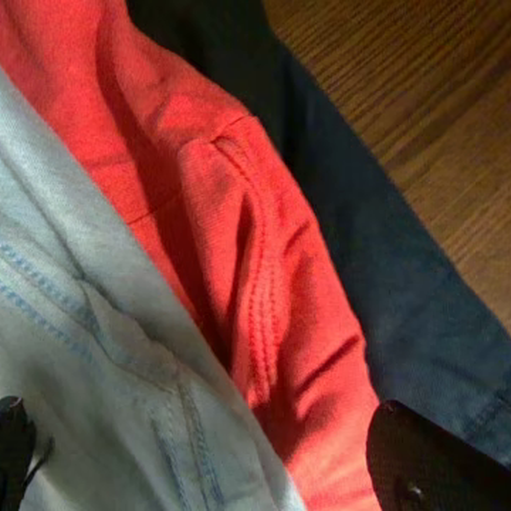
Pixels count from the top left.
jaw alignment to the red garment located at (166, 141): 0.4 in to the left, then 1.8 in up.
distance from fingertips to the navy garment located at (450, 366): 3.4 in.
forward distance from the fingertips along the gripper's pointing direction to the red garment located at (166, 141): 2.5 in.
